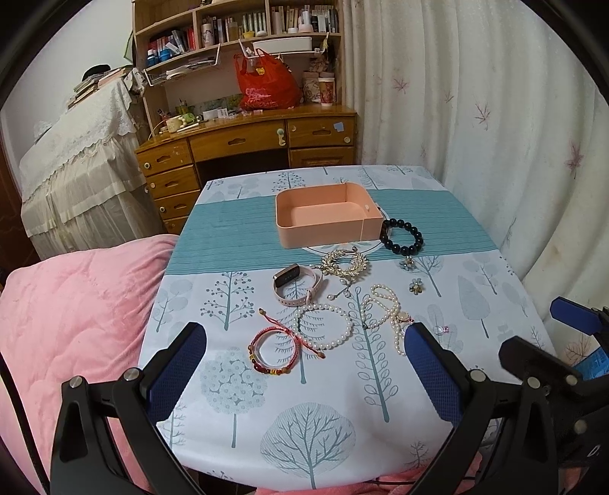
deeper of pixel column 252, row 407 and pixel column 404, row 171 = Pixel column 404, row 171.
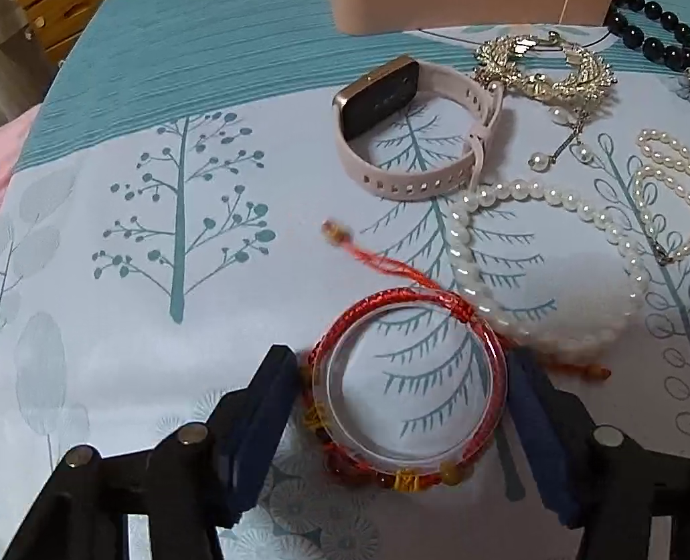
deeper of pixel column 465, row 413 and pixel column 220, row 78 = Pixel column 220, row 78.
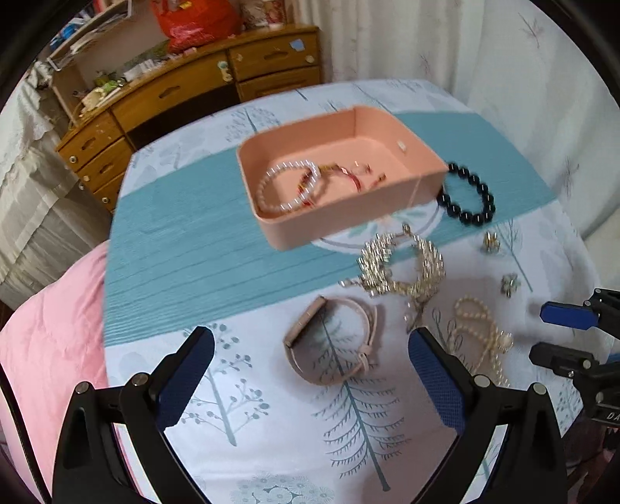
deeper of pixel column 403, row 92 and pixel column 260, row 405 = Pixel column 403, row 92.
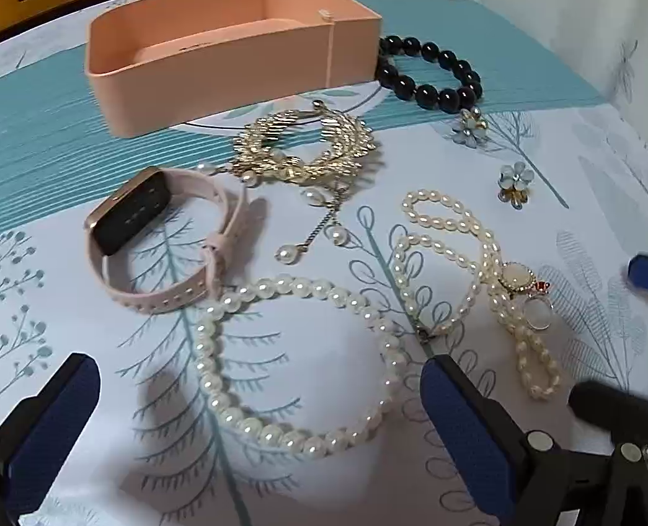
deeper of pixel column 239, row 13 and pixel column 256, row 316 = Pixel column 239, row 13.
